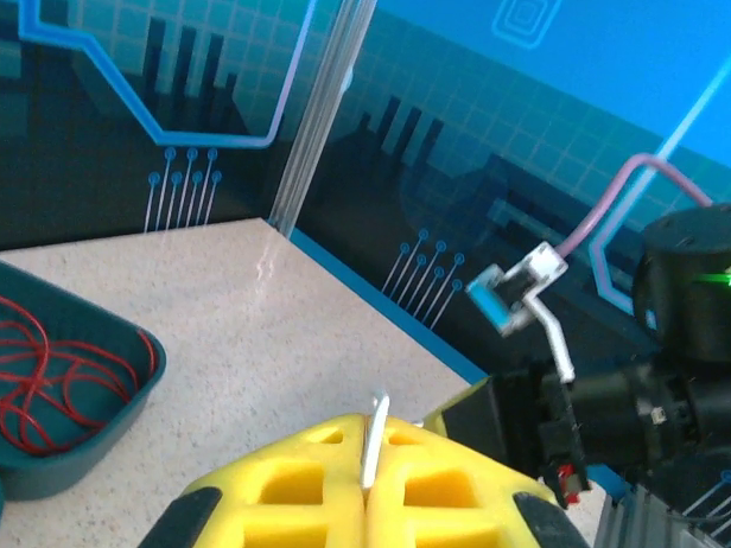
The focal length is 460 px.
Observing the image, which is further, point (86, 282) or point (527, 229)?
point (527, 229)

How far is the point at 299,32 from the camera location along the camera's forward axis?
2.310ft

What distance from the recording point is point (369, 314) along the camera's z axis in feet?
2.433

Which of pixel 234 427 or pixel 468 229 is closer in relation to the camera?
pixel 234 427

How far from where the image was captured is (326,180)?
2.810 feet

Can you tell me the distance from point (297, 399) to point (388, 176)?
1.361 ft

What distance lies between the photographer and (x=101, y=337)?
1.451 feet

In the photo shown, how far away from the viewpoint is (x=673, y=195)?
56.5cm

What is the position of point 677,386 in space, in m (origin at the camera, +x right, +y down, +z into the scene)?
(0.161, 0.058, 0.239)

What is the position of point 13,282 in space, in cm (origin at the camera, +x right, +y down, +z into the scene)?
(-34.0, 0.9, 43.7)

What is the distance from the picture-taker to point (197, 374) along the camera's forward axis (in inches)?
19.86

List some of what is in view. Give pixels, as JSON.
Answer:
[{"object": "whitish cable", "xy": [380, 419]}]

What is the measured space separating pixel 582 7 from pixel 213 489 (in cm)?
69.4

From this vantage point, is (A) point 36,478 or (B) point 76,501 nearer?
(A) point 36,478

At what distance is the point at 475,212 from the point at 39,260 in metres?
0.592

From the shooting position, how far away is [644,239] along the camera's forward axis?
23.1 centimetres

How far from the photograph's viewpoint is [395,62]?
28.84 inches

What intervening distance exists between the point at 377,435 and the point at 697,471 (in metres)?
0.729
